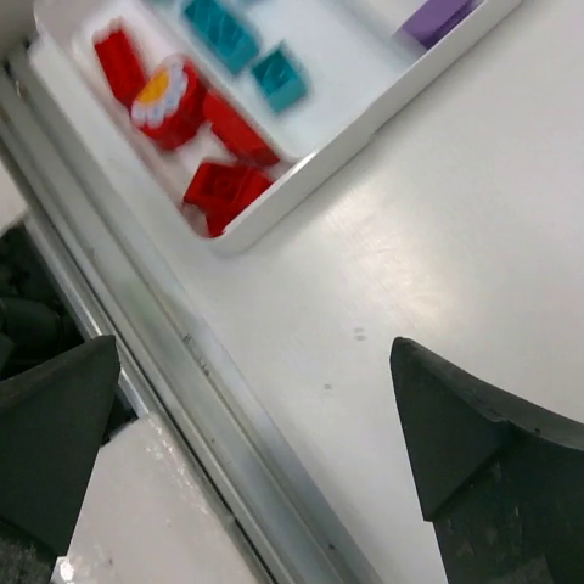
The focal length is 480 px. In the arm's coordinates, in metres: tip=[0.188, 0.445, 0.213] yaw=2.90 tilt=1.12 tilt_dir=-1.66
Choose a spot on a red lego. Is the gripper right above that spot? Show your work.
Red lego: pixel (121, 61)
Where the gripper would land: (350, 375)
Gap right in the image ≈ -0.172 m
Gap up in the image ≈ 0.255 m
Image right, in the arm's axes = (cos(yaw), sin(yaw)) = (cos(2.90), sin(2.90)) = (-0.971, 0.239)
Image up, in the arm's axes = (-sin(yaw), cos(yaw)) = (-0.239, -0.971)
Move = gap right × image right + gap up × image up = -0.172 × (-0.971, 0.239) + 0.255 × (-0.239, -0.971) = (0.106, -0.289) m
Goal = tip + move = (0.188, 0.445) + (0.106, -0.289) = (0.294, 0.156) m
Length of the move = √(0.106² + (-0.289)²) = 0.308 m
Lined up (within 0.02 m)? 0.308 ≥ 0.02, so no
